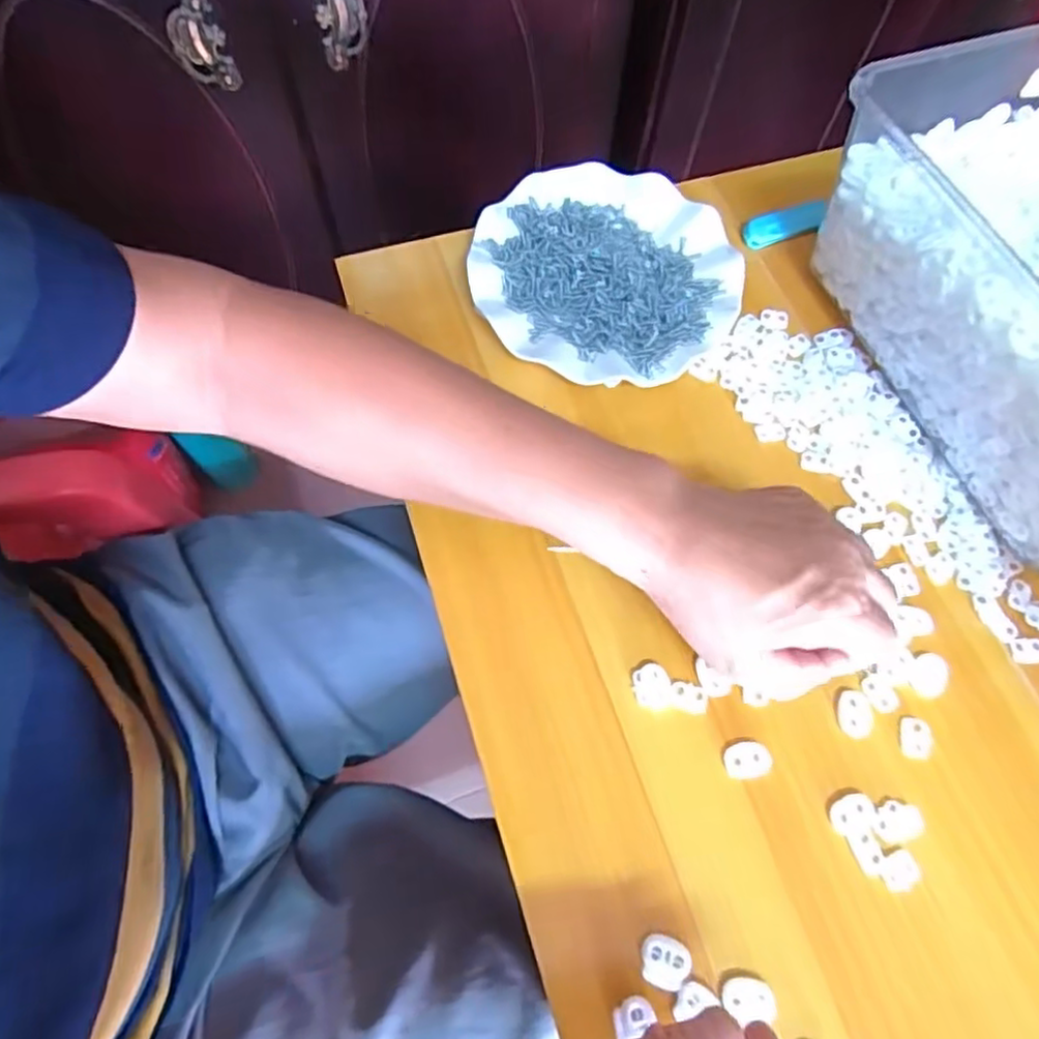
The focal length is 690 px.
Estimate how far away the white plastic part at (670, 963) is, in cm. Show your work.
Edge pixels: (667, 935), (667, 993)
Real size ≈ 2.7 cm
Size in pixels = 993 - 935 = 58 px
Distance from the camera = focal length * real size / size in pixels = 690 * 2.7 / 58 = 32.1 cm
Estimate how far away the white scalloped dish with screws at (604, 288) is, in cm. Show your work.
Edge pixels: (466, 274), (744, 274)
Real size ≈ 19.2 cm
Size in pixels = 744 - 466 = 278 px
Distance from the camera = focal length * real size / size in pixels = 690 * 19.2 / 278 = 47.7 cm
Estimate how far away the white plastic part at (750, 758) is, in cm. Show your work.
Edge pixels: (722, 760), (772, 760)
Real size ≈ 2.6 cm
Size in pixels = 772 - 722 = 50 px
Distance from the camera = focal length * real size / size in pixels = 690 * 2.6 / 50 = 35.9 cm
